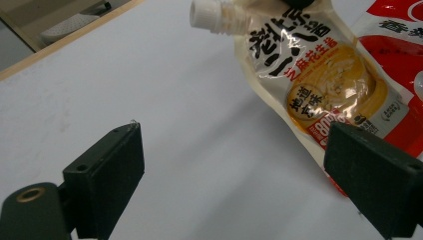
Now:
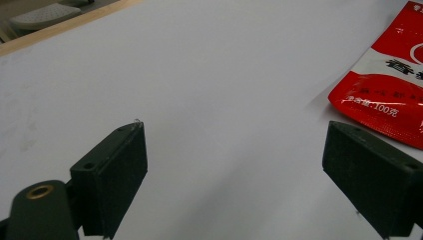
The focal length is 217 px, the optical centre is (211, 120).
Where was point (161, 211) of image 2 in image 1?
[171, 168]
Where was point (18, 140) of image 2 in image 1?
[57, 124]
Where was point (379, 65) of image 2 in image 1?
[372, 27]
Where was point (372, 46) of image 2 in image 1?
[368, 10]
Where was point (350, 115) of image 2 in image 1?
hidden
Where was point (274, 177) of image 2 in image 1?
[267, 135]
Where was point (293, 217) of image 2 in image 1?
[283, 165]
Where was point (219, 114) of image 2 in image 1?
[219, 88]
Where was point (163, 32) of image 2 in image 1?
[168, 23]
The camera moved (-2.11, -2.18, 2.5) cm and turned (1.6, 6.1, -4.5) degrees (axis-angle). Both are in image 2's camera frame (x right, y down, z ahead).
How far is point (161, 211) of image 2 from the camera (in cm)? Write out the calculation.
In image 1: (171, 168)
Lens distortion: small
With the camera's turn undone = (171, 168) rotated by (-1.6, -6.1, 4.5) degrees = (142, 171)
Shift in y = 171 - 211 = -40 px
Pixels from centre = 171 - 120 = 51 px
Depth = (focal length · move down - pixels from centre · move ahead) / shift = (217 · (-2.18) - 51 · 2.5) / (-40) = (-473.06 - 127.5) / (-40) = -600.56 / (-40) = 15.0 cm
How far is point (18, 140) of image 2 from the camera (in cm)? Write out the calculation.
In image 1: (57, 124)
Lens distortion: small
With the camera's turn undone = (57, 124) rotated by (-1.6, -6.1, 4.5) degrees = (19, 117)
Shift in y = 117 - 140 = -23 px
Pixels from centre = 117 - 120 = -3 px
Depth = (focal length · move down - pixels from centre · move ahead) / shift = (217 · (-2.18) - (-3) · 2.5) / (-23) = (-473.06 - (-7.5)) / (-23) = -465.56 / (-23) = 20.2 cm
